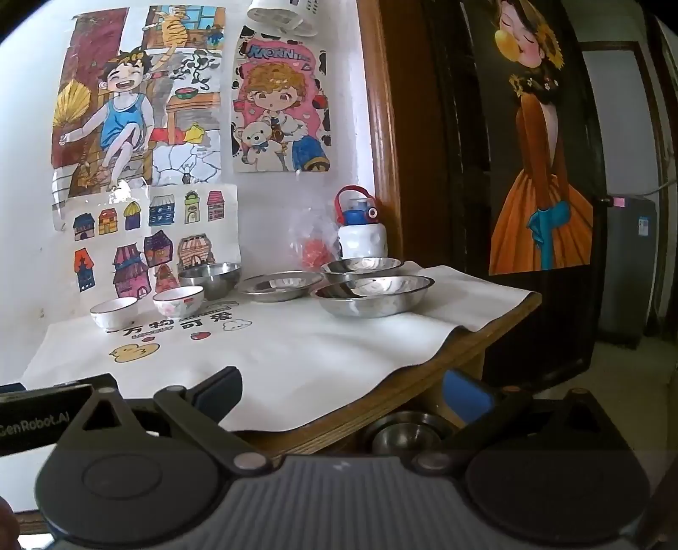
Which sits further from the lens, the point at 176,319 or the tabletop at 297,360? The point at 176,319 is further away.
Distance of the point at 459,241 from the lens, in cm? 86.3 cm from the camera.
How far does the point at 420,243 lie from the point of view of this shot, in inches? I'd say 30.9 in.
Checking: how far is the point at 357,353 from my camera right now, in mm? Approximately 305 mm.
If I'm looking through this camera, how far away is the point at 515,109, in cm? 79.1 cm.
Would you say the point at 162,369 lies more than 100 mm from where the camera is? Yes.
